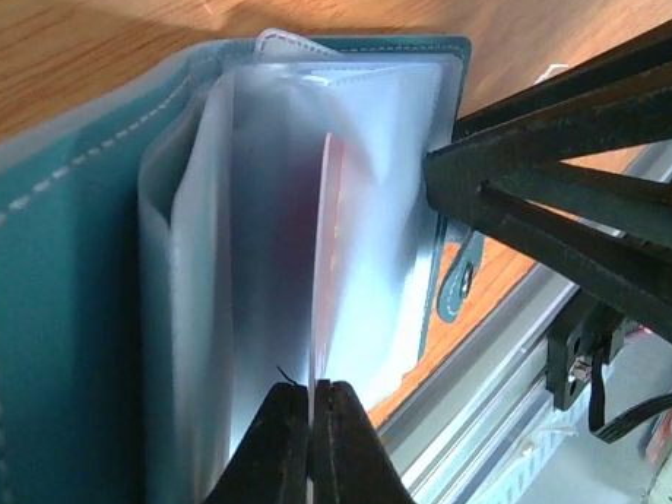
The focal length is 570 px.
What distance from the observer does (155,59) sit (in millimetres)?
94

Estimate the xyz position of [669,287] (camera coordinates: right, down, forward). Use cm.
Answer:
(7.1, 0.7, 12.5)

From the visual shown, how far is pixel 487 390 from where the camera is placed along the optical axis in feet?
0.84

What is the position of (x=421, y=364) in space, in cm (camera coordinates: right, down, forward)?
(3.0, 4.0, 20.8)

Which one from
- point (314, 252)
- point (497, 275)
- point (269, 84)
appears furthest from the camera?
point (497, 275)

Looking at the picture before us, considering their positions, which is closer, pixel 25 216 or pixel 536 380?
pixel 25 216

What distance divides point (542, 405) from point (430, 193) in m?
0.20

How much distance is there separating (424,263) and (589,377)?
0.19 m

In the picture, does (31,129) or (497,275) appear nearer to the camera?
(31,129)

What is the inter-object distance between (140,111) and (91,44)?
15mm

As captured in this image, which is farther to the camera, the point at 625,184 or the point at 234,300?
the point at 625,184

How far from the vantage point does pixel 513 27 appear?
167 millimetres

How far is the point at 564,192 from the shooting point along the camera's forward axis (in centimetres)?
15.7

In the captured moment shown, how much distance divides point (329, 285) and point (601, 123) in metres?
0.07

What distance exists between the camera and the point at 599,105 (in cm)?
11.1

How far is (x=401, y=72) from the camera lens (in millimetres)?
125

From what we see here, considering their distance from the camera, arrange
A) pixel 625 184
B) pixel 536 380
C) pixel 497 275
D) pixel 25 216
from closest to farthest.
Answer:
pixel 25 216
pixel 625 184
pixel 497 275
pixel 536 380

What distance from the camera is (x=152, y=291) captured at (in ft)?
0.27

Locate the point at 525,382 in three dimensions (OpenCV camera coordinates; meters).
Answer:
(0.092, 0.063, 0.289)

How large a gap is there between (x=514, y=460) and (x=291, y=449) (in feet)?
0.85

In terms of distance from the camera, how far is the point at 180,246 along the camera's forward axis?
0.08m

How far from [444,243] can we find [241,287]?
79mm

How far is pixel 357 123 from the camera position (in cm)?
12.1
